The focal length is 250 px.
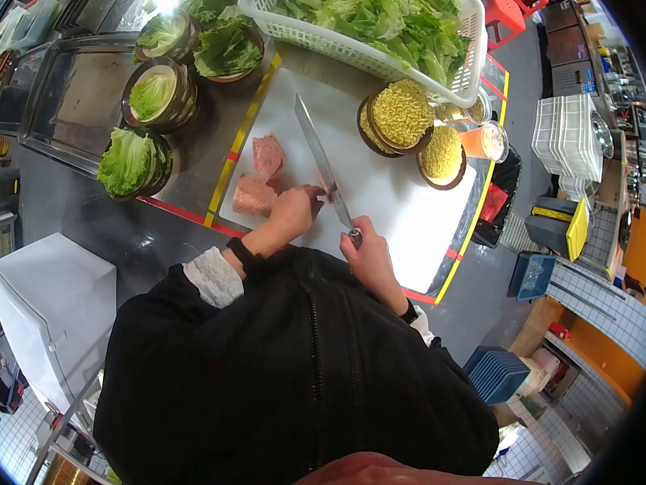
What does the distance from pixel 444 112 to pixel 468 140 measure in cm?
8.7

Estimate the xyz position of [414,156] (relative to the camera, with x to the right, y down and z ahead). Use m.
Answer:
(0.210, -0.189, 0.510)

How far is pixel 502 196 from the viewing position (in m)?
0.855

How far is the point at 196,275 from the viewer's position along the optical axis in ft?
1.038

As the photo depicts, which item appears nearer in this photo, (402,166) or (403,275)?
(402,166)

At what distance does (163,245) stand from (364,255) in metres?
1.346

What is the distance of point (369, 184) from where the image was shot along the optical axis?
0.520m

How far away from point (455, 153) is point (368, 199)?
229 mm

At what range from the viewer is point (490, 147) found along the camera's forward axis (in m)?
0.437

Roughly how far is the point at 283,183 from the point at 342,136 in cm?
15.7

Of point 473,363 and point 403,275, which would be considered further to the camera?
point 473,363

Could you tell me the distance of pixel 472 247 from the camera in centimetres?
164.7

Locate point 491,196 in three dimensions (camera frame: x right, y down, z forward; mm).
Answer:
(769, -191, 918)

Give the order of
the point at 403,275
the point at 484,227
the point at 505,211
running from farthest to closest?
the point at 484,227 > the point at 505,211 > the point at 403,275

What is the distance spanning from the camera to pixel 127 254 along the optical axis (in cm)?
114.0

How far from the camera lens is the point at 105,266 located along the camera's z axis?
107.4 centimetres

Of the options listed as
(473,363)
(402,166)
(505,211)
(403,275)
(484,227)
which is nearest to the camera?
(402,166)

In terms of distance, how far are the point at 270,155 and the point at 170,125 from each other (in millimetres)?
228

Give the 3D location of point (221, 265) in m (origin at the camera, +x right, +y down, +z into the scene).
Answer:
(-0.145, 0.035, 0.334)

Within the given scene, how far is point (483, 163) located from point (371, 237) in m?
0.463

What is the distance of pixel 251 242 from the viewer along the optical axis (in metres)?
0.370

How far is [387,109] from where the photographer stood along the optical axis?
0.375 metres

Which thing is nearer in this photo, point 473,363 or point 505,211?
point 505,211
